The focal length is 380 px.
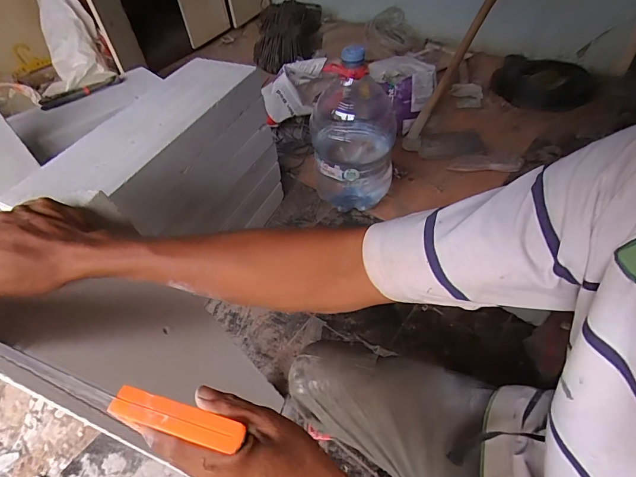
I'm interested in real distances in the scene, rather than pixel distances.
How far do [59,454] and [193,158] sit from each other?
0.719m

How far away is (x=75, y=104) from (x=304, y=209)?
717 mm

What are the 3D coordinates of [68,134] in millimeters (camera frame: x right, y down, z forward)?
(-693, -287, 1047)

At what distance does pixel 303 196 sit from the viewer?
131.1 centimetres

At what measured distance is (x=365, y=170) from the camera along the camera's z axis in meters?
1.054

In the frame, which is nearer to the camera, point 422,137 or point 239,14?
point 422,137

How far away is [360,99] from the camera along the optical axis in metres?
1.011

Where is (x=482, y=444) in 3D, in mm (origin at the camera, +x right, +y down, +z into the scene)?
(206, 259, 475)

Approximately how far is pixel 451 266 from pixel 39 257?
361 mm

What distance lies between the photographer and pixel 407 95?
143.1cm

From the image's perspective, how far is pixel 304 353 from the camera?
639 millimetres

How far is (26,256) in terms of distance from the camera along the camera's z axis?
34.4 cm

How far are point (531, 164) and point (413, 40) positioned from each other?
134.0cm

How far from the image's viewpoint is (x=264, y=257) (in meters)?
0.351

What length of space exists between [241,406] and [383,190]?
99.1cm

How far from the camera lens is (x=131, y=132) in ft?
2.531

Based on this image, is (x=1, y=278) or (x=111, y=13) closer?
(x=1, y=278)

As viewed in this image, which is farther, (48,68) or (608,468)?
(48,68)

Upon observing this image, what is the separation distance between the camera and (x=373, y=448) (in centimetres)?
54.5

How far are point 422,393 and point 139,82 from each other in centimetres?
110.3

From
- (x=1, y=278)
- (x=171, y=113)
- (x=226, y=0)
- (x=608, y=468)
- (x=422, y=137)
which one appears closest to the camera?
(x=608, y=468)

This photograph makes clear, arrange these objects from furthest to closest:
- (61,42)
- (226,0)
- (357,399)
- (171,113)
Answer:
(226,0)
(61,42)
(171,113)
(357,399)

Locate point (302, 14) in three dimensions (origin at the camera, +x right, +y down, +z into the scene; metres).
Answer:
(-0.085, -1.207, 2.032)
